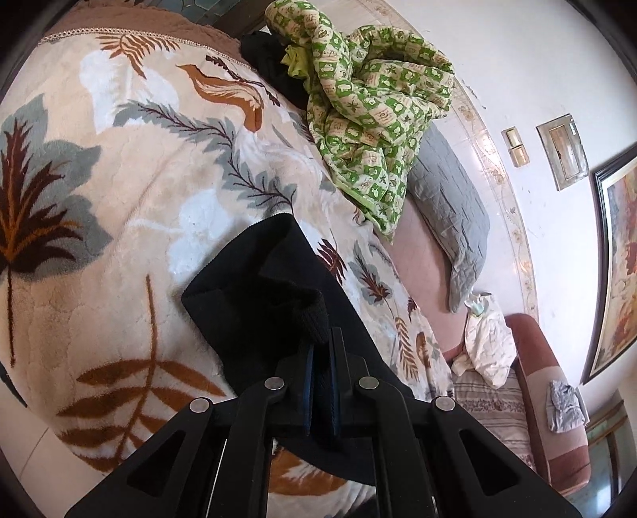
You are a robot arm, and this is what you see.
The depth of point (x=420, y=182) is 65.1 cm.
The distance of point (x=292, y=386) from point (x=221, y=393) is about 7.8 cm.
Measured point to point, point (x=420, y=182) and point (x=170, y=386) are 73.6 cm apart.
